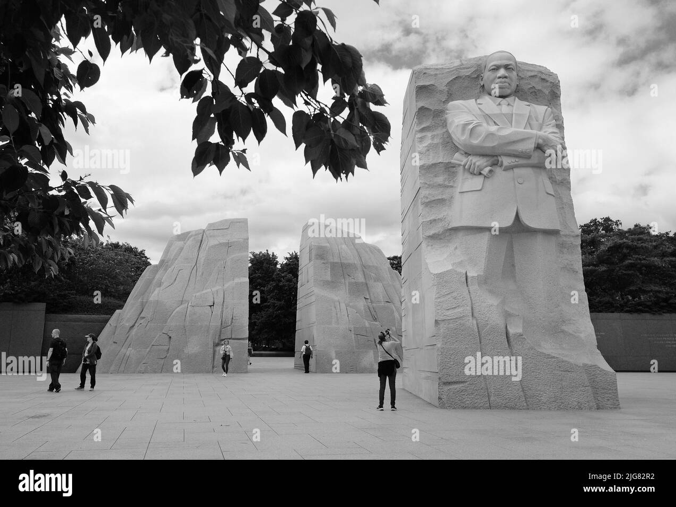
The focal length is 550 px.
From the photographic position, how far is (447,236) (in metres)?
10.3

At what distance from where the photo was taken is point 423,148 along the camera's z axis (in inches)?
424

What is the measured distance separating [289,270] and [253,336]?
639cm

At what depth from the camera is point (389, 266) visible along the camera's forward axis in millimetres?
26913

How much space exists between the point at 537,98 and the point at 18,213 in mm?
9900

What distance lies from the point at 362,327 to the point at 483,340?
43.4ft

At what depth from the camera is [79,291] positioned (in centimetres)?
3374

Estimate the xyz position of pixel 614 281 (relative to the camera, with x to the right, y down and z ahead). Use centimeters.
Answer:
(1723, 174, 3432)

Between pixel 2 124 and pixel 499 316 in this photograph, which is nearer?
pixel 2 124

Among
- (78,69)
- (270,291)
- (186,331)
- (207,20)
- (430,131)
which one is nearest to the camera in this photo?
(207,20)

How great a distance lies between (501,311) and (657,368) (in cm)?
1604

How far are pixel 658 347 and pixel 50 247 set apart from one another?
24.1m

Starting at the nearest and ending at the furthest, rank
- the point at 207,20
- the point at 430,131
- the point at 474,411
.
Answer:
the point at 207,20 < the point at 474,411 < the point at 430,131

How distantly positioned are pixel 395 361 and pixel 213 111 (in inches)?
300

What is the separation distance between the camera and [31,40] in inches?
112

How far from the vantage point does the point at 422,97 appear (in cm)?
1095

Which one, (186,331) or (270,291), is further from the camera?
(270,291)

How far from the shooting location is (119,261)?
40.3 meters

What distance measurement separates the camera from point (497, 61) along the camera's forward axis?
34.8 feet

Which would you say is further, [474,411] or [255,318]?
[255,318]

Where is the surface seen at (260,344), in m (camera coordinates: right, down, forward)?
(-6.79, 7.98, 48.20)

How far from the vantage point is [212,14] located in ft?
7.09
